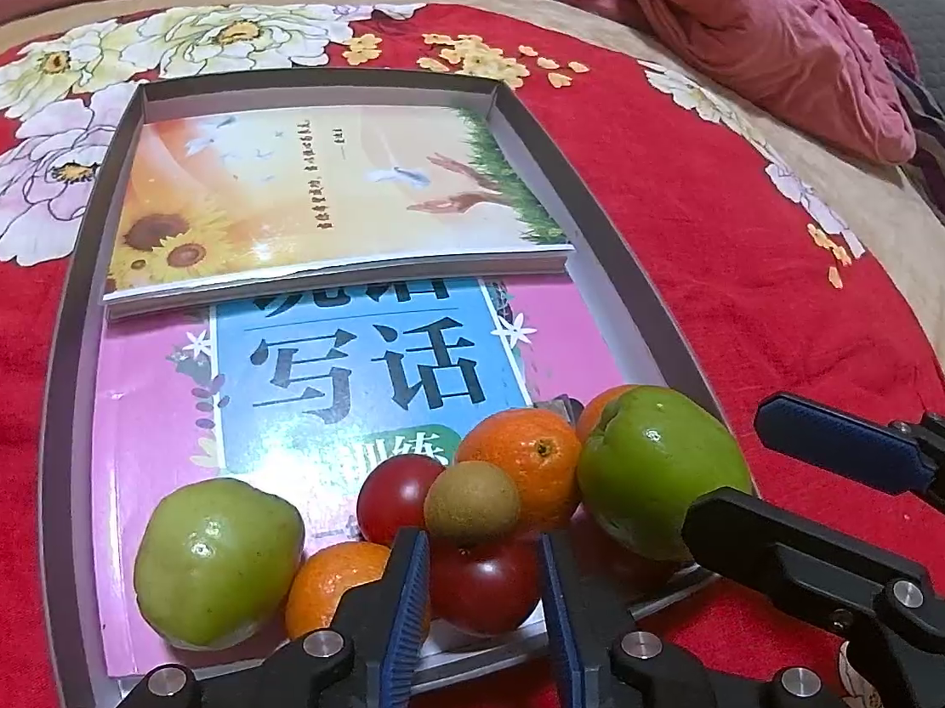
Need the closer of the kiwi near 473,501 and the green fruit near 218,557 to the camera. green fruit
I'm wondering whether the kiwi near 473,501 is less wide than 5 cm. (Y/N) Y.
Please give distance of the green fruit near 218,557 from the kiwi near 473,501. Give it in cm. 6
